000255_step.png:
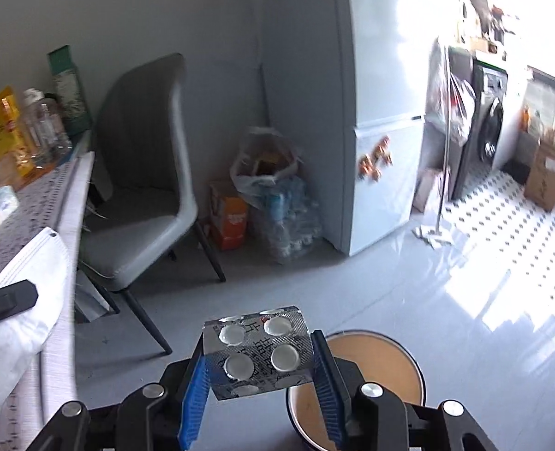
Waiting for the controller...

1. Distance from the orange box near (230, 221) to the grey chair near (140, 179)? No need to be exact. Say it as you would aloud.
forty-three centimetres
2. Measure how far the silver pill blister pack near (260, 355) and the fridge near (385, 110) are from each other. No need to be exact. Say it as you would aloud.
ninety-nine centimetres
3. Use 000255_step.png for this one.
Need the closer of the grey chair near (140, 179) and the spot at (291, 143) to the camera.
the grey chair near (140, 179)
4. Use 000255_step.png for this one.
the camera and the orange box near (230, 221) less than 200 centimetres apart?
yep
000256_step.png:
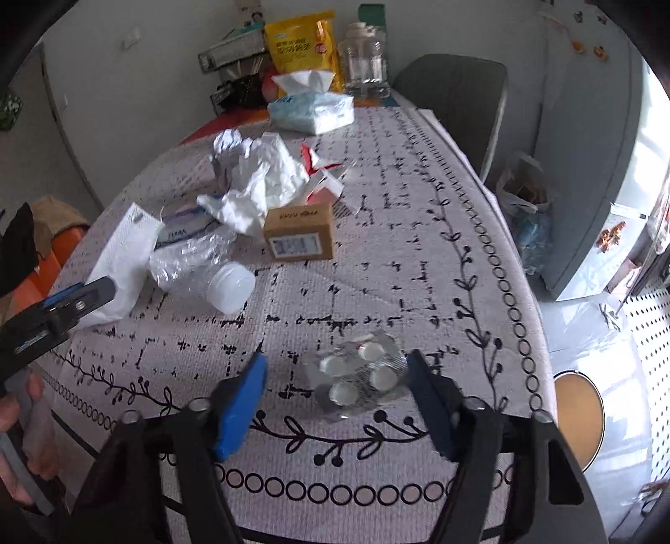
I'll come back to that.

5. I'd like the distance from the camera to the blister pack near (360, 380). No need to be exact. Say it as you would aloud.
ten centimetres
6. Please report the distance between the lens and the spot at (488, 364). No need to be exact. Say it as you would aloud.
twelve centimetres
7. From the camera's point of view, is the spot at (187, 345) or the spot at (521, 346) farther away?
the spot at (187, 345)
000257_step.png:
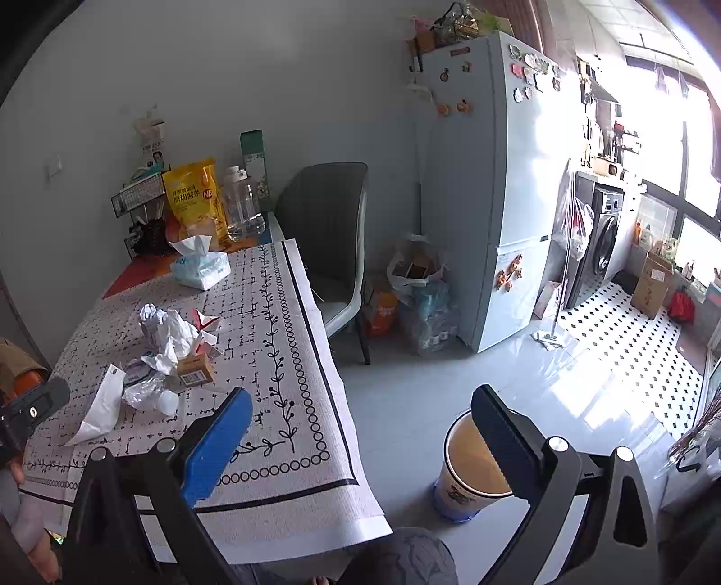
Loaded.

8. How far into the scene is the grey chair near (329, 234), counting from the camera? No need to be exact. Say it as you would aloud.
one hundred four centimetres
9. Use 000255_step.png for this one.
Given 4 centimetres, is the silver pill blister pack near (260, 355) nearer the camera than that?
nope
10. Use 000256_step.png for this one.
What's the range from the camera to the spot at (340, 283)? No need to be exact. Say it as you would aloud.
seventeen centimetres
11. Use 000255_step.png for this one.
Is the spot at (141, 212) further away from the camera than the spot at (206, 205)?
nope
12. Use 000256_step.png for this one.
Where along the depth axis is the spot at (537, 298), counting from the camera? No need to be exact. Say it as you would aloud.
ninety-two centimetres
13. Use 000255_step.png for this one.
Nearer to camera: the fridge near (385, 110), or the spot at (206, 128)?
the fridge near (385, 110)
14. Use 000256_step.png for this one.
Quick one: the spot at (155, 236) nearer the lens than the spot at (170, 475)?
nope
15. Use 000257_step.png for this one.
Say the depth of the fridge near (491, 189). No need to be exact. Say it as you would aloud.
eighty-eight centimetres
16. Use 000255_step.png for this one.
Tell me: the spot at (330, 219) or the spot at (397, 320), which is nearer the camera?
the spot at (397, 320)
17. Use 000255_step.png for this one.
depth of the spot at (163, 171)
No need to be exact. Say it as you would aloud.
eighty-six centimetres
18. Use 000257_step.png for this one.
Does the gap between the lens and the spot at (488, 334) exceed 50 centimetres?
yep
